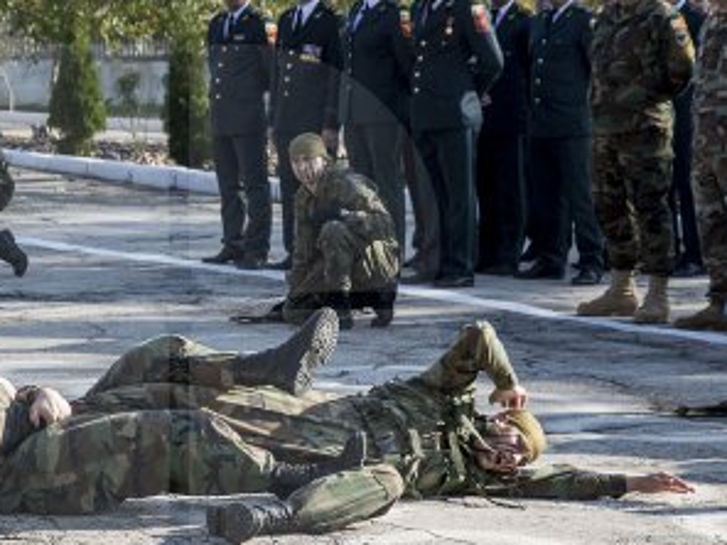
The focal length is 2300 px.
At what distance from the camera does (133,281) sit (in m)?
16.9

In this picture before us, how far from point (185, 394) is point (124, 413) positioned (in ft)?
0.90

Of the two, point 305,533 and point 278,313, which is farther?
point 278,313

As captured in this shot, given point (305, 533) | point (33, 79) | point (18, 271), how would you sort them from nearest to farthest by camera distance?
point (305, 533) < point (18, 271) < point (33, 79)

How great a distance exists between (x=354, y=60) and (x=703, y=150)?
10.4 feet

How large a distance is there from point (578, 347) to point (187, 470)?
5535 millimetres

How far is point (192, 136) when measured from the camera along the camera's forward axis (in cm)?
2883

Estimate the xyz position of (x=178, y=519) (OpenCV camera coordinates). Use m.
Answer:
(-0.68, 0.91, 8.44)

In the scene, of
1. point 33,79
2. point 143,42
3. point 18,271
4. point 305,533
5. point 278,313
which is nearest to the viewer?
point 305,533

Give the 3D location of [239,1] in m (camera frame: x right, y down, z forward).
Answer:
(-0.93, -2.03, 17.18)

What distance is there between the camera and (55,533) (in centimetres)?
815

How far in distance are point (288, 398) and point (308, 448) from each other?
23 centimetres

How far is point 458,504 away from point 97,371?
12.0 feet

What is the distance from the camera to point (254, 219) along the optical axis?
1756 centimetres

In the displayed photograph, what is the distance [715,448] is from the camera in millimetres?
10210

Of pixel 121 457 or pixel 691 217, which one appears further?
pixel 691 217

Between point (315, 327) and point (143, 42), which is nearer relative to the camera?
point (315, 327)

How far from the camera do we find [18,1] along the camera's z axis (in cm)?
4266

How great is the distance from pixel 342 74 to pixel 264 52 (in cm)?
80

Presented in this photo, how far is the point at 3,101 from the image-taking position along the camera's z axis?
47383 millimetres

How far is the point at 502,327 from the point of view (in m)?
14.3

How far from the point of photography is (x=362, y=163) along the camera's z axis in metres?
16.8

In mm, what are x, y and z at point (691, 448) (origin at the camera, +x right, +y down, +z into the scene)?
(1434, 771, 10209)
